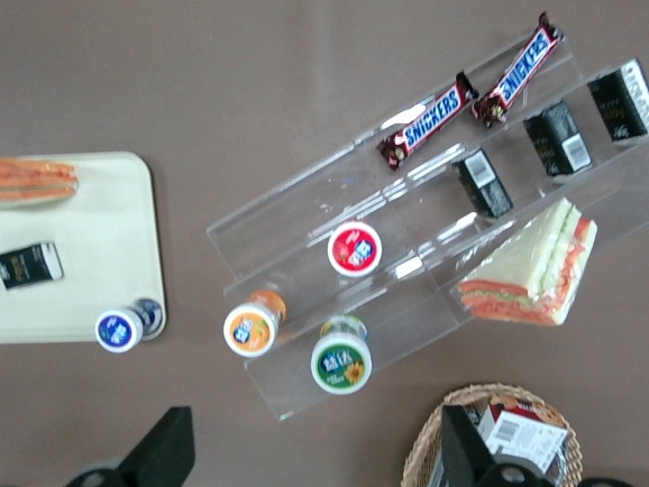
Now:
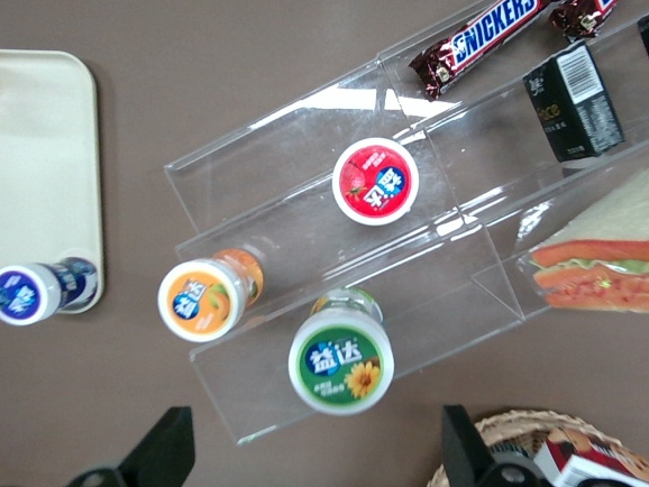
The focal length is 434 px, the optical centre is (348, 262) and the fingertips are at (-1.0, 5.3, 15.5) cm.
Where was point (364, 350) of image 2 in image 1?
[353, 356]
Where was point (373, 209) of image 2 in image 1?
[354, 267]
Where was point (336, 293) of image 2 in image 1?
[335, 320]
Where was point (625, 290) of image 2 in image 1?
[506, 308]
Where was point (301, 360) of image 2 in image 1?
[318, 364]
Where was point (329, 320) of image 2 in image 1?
[332, 340]
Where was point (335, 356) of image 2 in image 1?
[337, 361]
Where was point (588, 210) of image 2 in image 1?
[493, 253]
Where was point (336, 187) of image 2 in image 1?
[330, 254]
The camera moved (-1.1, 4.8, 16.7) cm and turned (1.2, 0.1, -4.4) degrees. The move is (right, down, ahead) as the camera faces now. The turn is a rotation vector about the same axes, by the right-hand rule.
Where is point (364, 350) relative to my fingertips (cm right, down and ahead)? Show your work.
In image 1: (353, 356)
Lens distortion: small
With the camera's turn undone = (353, 356) rotated by (-1.2, -0.1, 4.4) degrees = (345, 366)
Parallax in x = 345 - 364 = -19 px
Pixels from centre = 345 - 348 = -3 px
Depth = (focal length * move right - pixels from centre * move ahead) / parallax = (434 * (-1.1) - (-3) * 16.7) / (-19) = (-477.4 - (-50.1)) / (-19) = -427.3 / (-19) = 22.5 cm
Right of the camera = (x - centre x) * depth / focal length = (364 - 348) * 22.5 / 434 = 0.8 cm
Down from the camera = (y - centre y) * depth / focal length = (350 - 262) * 22.5 / 434 = 4.6 cm
From the fingertips = (right, down, depth) - fingertips = (0.8, 4.6, 22.5) - (-1.0, 5.3, 15.5) = (1.8, -0.7, 7.0) cm
Between the fingers? no
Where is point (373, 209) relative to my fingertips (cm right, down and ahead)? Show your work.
In image 1: (354, 267)
Lens distortion: small
With the camera's turn undone = (354, 267) rotated by (-1.2, -0.1, 4.4) degrees = (352, 277)
Parallax in y = 277 - 209 = 68 px
Pixels from centre = 277 - 262 = 15 px
Depth = (focal length * move down - pixels from centre * move ahead) / parallax = (434 * 4.8 - 15 * 16.7) / 68 = (2083.2 - 250.5) / 68 = 1832.7 / 68 = 27.0 cm
Right of the camera = (x - centre x) * depth / focal length = (373 - 348) * 27.0 / 434 = 1.6 cm
Down from the camera = (y - centre y) * depth / focal length = (209 - 262) * 27.0 / 434 = -3.3 cm
From the fingertips = (right, down, depth) - fingertips = (1.6, -3.3, 27.0) - (-1.0, 5.3, 15.5) = (2.6, -8.6, 11.5) cm
Between the fingers? no
